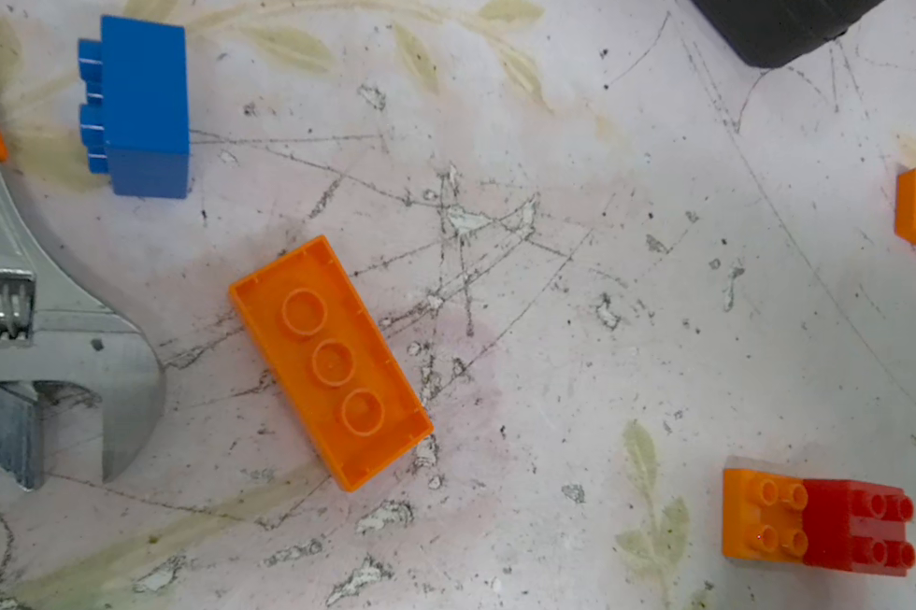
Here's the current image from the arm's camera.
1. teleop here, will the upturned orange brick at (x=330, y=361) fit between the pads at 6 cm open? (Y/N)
Y.
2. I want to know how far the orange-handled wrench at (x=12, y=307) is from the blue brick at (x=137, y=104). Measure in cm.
5.6 cm.
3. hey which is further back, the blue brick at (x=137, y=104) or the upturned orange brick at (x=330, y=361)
The upturned orange brick.
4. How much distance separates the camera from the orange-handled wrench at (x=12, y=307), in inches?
6.1 in.
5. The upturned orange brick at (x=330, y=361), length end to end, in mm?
64 mm.
